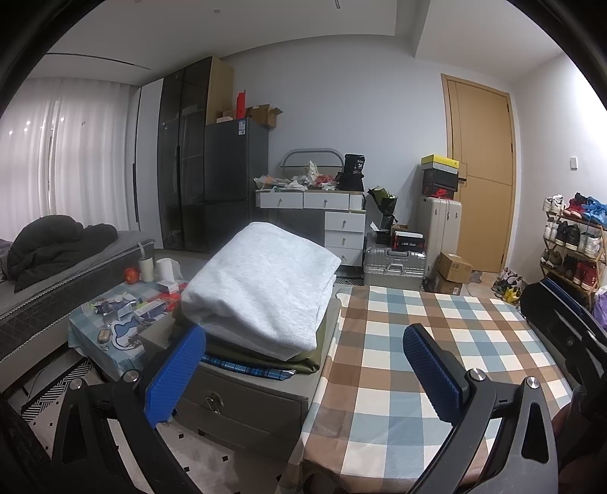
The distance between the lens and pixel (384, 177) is 2.08m.
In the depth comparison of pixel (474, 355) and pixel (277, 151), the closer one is pixel (474, 355).
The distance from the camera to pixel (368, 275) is 1.71m.
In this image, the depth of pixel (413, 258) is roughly 1.57m.
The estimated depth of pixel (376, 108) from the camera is 1.89m.
